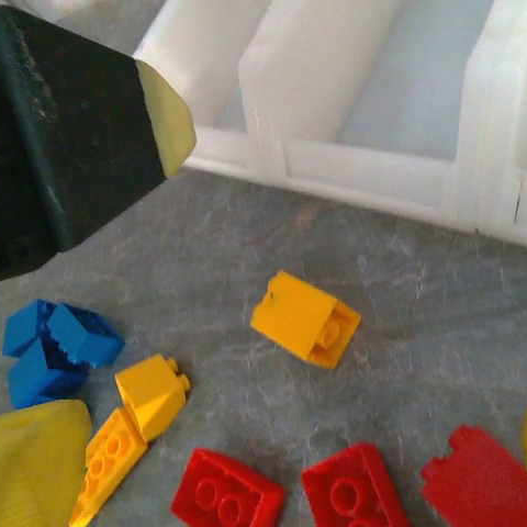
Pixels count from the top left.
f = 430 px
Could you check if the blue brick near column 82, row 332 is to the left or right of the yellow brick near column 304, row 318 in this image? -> left
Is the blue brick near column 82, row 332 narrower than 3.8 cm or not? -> no
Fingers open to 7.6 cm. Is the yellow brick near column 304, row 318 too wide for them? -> no
